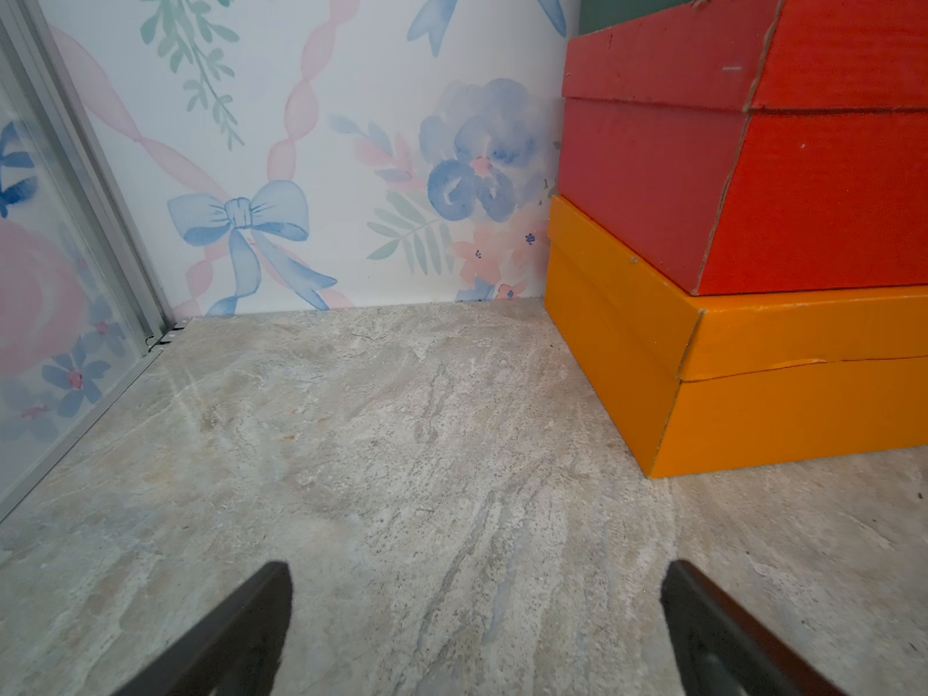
gripper advance to level with the bottom orange shoebox near 733,380 (millimetres):
124
lateral correction for the bottom orange shoebox near 733,380:
right
